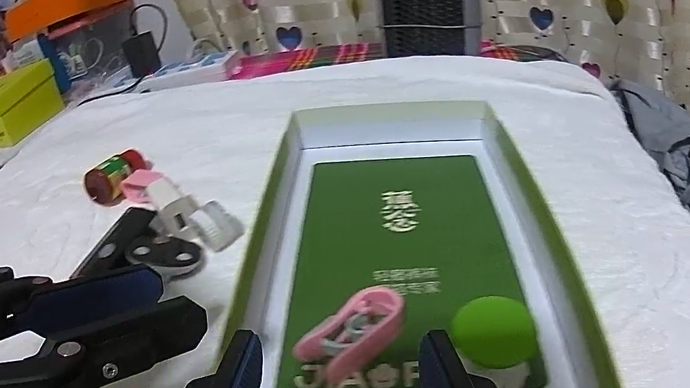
From one end to the other, the pink clip at (x=364, y=327) is roughly 42 mm.
Measured across, the pink clip at (x=364, y=327) comes to 25 mm.
In terms of distance to the camera, between the small heater at (x=429, y=5) and the pink clip at (x=364, y=327) the larger belongs to the small heater.
